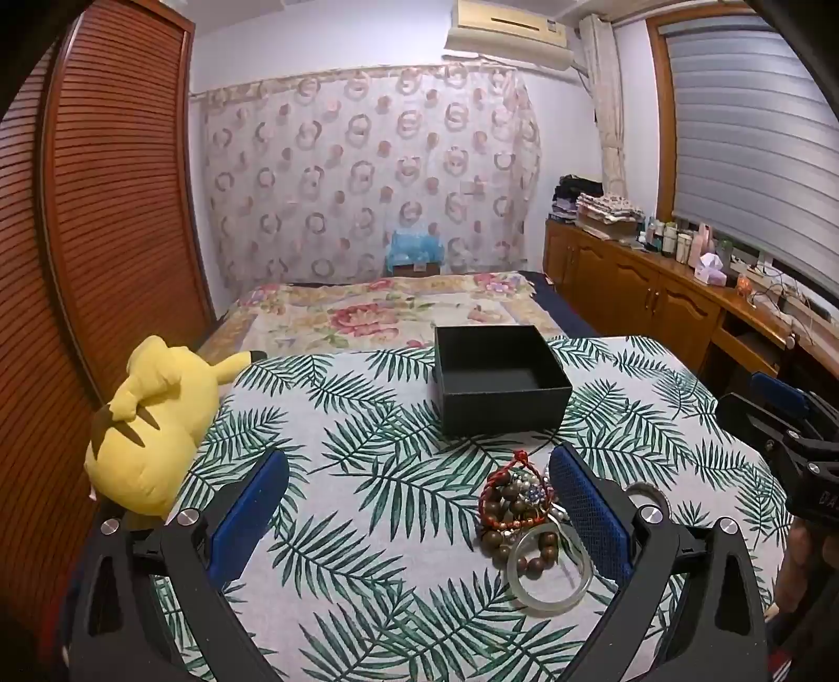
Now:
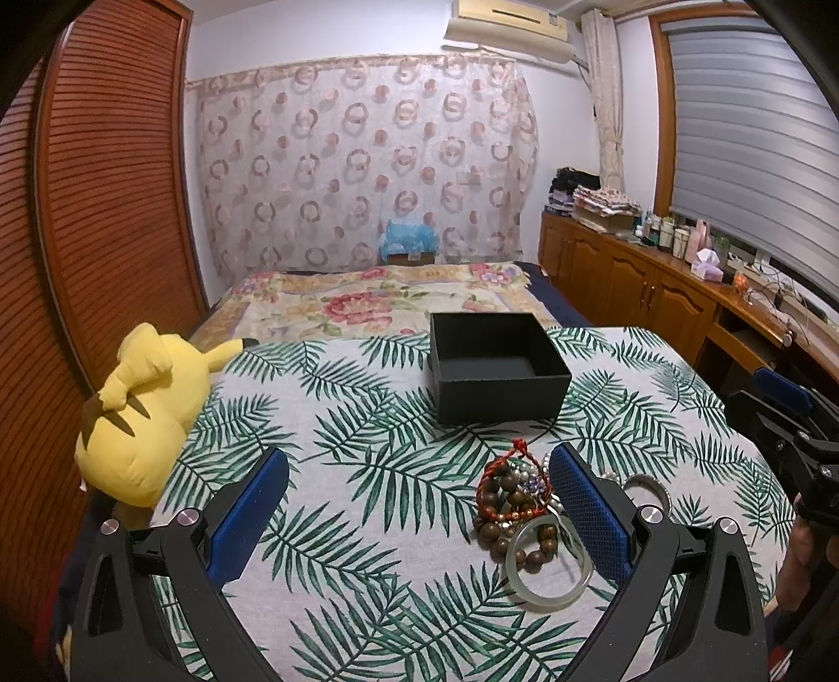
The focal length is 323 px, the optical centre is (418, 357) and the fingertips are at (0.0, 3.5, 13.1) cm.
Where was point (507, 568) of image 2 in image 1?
[508, 574]
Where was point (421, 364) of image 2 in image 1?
[426, 377]
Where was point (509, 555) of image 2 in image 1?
[510, 562]
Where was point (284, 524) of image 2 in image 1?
[294, 532]
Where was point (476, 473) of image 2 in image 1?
[479, 483]
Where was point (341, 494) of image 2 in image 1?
[348, 504]
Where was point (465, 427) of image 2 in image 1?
[469, 439]
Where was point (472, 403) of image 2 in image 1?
[476, 415]
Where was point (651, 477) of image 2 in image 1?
[651, 484]
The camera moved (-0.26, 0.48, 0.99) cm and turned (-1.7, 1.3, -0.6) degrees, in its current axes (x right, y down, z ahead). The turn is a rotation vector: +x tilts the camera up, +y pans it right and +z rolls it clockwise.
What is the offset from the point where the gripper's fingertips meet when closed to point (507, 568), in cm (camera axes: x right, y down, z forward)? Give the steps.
Same point in image 1: (508, 574)
Lens distortion: too large to triangulate
Depth by eye ≈ 17.9 cm
Right of the camera ≈ 6.0 cm
Down from the camera ≈ 14.3 cm
Offset = (right, down, depth) − fingertips = (6.0, 14.3, 17.9) − (0.0, 3.5, 13.1) = (6.0, 10.8, 4.8) cm
Is that point where the fingertips would close? no
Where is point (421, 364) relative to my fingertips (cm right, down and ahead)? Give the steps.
Same point in image 1: (426, 377)
Lens distortion: small
Corrected for the turn = (426, 377) rotated by (1.7, -1.3, 0.6) degrees = (419, 367)
Shift in y = 367 − 364 = 3 px, too small to triangulate
Depth by eye ≈ 39.2 cm
Right of the camera = (x − centre x) × depth / focal length = (421 − 418) × 39.2 / 323 = 0.4 cm
Down from the camera = (y − centre y) × depth / focal length = (364 − 357) × 39.2 / 323 = 0.8 cm
Offset = (right, down, depth) − fingertips = (0.4, 0.8, 39.2) − (0.0, 3.5, 13.1) = (0.4, -2.7, 26.1) cm
Is that point where the fingertips would close? no
